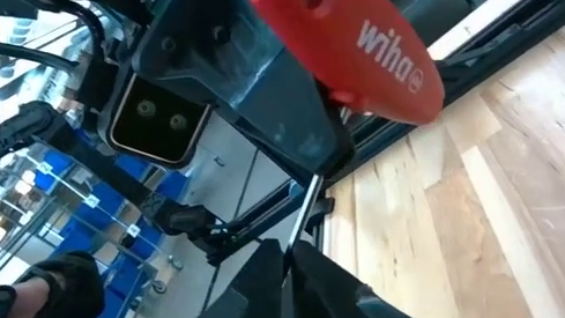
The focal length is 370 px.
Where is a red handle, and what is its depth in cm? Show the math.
Location: (352, 42)
Edge pixels: (312, 73), (392, 3)
Apparent size = sqrt((392 - 312)**2 + (73 - 3)**2) = 106 px
Real size ~ 2.5 cm
Distance = focal length * real size / apparent size = 370 * 2.5 / 106 = 8.7 cm
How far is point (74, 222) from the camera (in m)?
3.293
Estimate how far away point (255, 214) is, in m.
0.663
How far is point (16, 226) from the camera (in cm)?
315.7
